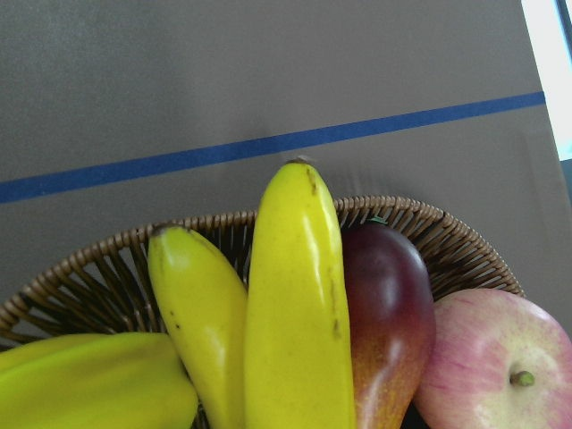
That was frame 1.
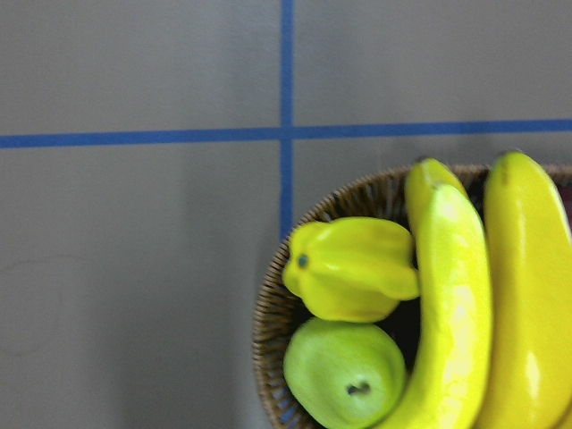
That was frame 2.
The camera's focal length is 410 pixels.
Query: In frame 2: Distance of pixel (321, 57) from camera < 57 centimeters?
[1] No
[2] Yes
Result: 2
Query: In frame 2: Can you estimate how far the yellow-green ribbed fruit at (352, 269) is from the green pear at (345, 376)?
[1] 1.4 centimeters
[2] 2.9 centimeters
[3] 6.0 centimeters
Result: 3
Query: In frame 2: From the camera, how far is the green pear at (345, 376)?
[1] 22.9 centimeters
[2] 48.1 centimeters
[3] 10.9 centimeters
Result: 1
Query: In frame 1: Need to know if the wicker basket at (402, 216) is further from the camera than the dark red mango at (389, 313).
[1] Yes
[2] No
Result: 1
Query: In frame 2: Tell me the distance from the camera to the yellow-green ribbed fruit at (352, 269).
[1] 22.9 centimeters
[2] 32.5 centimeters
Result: 1
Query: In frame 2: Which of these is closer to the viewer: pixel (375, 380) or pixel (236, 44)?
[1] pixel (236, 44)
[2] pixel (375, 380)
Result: 2
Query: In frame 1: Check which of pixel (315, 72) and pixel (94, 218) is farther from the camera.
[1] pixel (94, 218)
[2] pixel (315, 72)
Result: 2
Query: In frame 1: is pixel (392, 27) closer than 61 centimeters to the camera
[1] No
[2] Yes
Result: 2
